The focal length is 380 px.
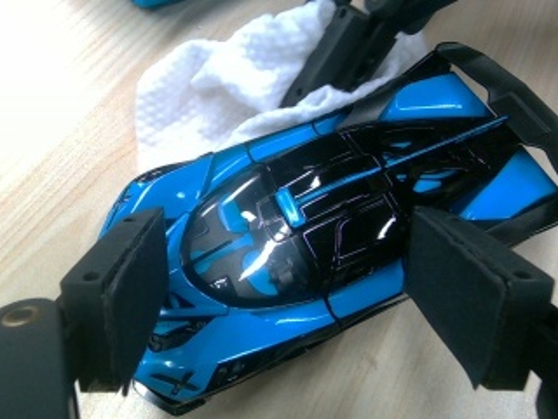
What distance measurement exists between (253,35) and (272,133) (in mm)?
38

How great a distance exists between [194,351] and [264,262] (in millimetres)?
28

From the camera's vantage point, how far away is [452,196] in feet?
0.35

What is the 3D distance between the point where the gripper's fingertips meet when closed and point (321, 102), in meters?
0.04

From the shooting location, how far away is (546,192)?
111 millimetres

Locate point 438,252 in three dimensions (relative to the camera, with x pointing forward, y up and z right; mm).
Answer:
(81, -9, 33)

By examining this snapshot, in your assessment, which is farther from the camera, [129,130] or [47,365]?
[129,130]

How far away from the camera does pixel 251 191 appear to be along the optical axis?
0.11 meters

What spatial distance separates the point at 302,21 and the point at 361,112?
3.3cm

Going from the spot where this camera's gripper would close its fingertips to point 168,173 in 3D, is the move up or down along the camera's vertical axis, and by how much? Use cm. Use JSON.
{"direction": "up", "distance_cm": 1.8}

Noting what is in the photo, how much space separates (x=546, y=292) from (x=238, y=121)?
0.10m

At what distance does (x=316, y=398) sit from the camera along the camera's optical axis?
111 mm

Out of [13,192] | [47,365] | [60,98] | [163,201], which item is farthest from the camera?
[60,98]

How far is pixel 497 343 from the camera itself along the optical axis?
0.07 metres

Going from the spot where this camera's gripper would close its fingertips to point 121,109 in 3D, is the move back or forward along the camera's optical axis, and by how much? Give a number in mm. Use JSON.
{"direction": "forward", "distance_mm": 39}

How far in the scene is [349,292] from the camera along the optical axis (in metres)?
0.10

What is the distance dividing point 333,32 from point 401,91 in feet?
0.10

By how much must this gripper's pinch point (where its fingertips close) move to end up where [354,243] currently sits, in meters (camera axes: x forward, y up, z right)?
(-0.012, -0.001, 0.019)

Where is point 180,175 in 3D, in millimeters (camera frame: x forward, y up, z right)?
(111, 10, -29)

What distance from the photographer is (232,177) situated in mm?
112

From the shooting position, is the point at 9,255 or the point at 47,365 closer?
the point at 47,365

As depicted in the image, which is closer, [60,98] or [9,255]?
[9,255]

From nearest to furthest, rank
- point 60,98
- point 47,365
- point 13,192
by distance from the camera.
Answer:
point 47,365 → point 13,192 → point 60,98

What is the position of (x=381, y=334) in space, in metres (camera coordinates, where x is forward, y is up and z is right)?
(0.121, -0.039, 0.032)

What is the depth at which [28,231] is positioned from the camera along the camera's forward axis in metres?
0.13

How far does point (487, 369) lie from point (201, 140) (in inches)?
4.35

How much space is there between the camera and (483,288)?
0.07 m
